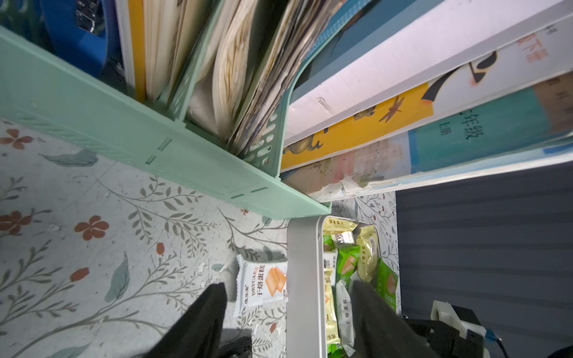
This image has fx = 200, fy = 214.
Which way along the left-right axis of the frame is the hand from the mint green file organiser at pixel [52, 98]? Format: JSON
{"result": "right"}
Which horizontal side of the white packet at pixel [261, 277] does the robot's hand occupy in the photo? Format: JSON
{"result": "right"}
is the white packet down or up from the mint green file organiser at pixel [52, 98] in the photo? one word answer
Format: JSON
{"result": "down"}
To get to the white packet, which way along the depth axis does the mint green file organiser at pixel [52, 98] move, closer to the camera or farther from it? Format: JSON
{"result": "farther"}
